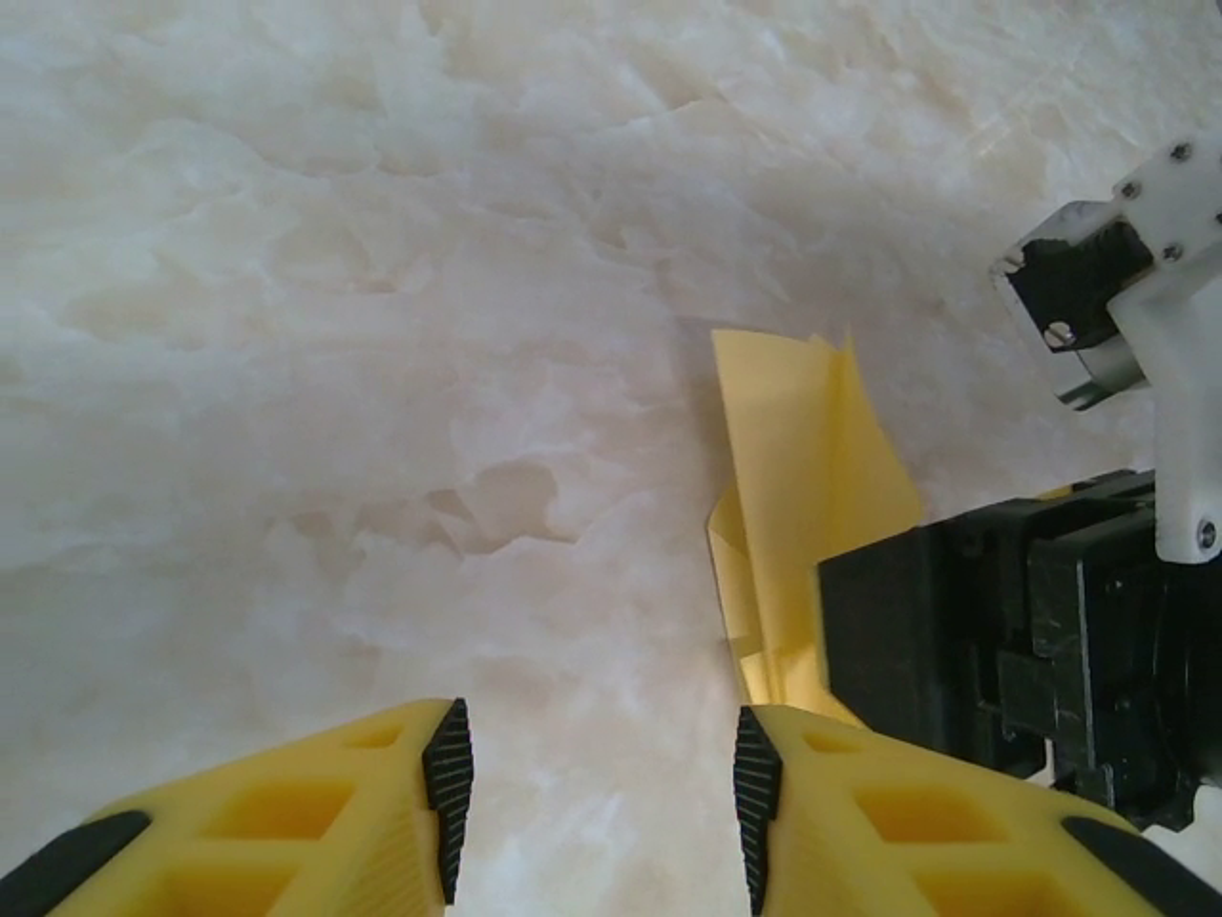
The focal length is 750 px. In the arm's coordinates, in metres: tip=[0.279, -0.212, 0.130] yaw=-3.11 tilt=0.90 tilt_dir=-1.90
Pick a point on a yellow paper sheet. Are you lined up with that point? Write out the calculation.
Yellow paper sheet: pixel (821, 488)
Where the gripper would land if it went straight down: (418, 743)
Error right in the image ≈ 0.134 m
Error up in the image ≈ 0.088 m
Image right, in the arm's axes = (cos(yaw), sin(yaw)) = (cos(-3.11), sin(-3.11)) = (-1.000, -0.032)
Image up, in the arm's axes = (-sin(yaw), cos(yaw)) = (0.032, -1.000)
Move = error right × image right + error up × image up = 0.134 × (-1.000, -0.032) + 0.088 × (0.032, -1.000) = (-0.131, -0.092) m
Goal = tip + move = (0.279, -0.212) + (-0.131, -0.092) = (0.148, -0.304) m
Length of the move = √((-0.131)² + (-0.092)²) = 0.160 m
Lined up (within 0.02 m)? 0.160 ≥ 0.02, so no
